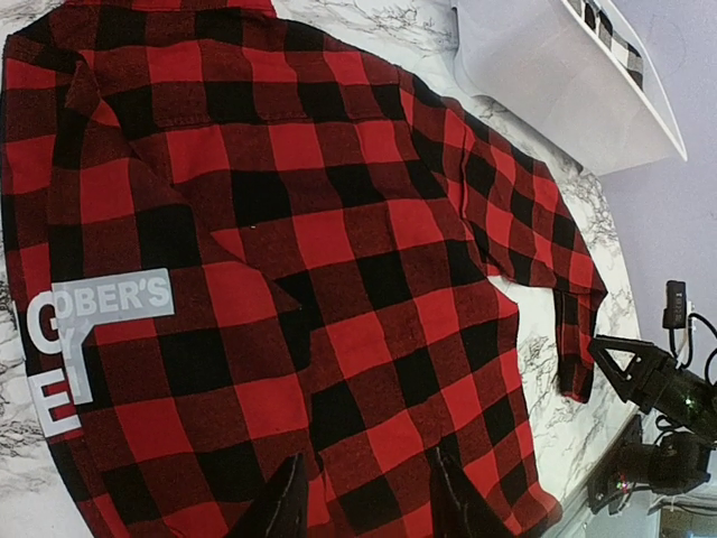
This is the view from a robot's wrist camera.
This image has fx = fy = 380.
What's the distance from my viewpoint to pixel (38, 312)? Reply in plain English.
The depth of pixel (38, 312) is 16.0 cm.
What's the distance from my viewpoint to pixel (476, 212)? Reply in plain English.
The depth of pixel (476, 212) is 34.8 cm.
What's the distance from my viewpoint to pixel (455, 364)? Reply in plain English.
The depth of pixel (455, 364) is 30.9 cm.
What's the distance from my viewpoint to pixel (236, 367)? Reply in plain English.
The depth of pixel (236, 367) is 20.7 cm.
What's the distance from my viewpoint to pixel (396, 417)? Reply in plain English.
The depth of pixel (396, 417) is 26.9 cm.
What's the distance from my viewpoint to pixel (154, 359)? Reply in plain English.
The depth of pixel (154, 359) is 19.0 cm.
